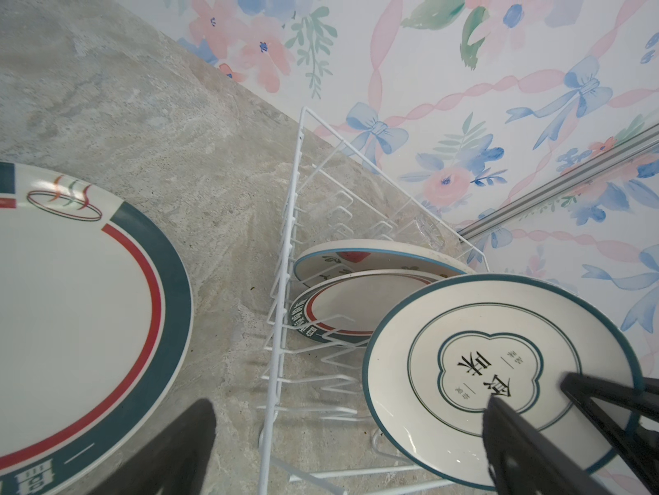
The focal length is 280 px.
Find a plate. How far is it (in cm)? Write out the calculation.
Location: (483, 335)
Opposite edges: (375, 332), (582, 414)
Size in the image = √((582 − 375)² + (414 − 332)²) = 223 px
True size ≈ 15.5 cm
Depth = focal length × true size / size in the image = 280 × 15.5 / 223 = 19.5 cm
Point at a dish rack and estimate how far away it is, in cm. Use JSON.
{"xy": [346, 201], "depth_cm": 50.0}
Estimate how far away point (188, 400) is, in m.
0.23
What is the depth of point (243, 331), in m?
0.28
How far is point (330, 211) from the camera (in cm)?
45.5
